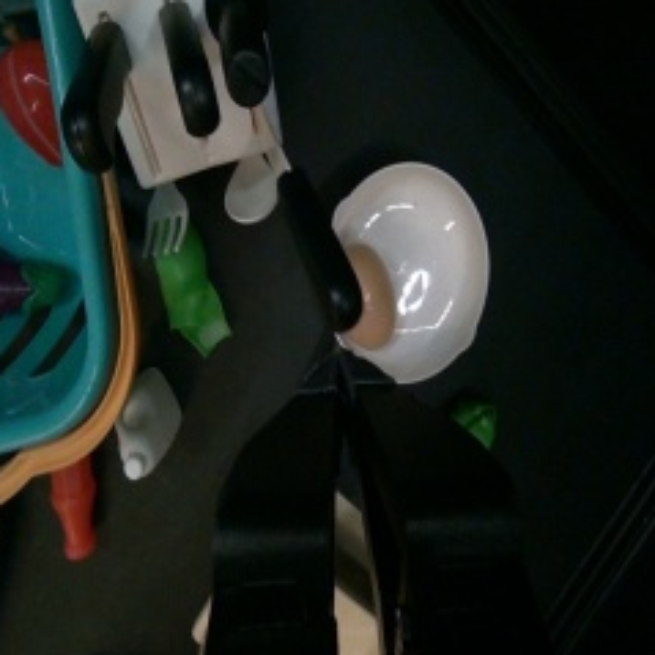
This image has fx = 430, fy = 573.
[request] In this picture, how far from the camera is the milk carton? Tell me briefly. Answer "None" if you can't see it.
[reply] None
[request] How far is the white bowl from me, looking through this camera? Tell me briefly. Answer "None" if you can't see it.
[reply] The camera is 12.1 inches from the white bowl.
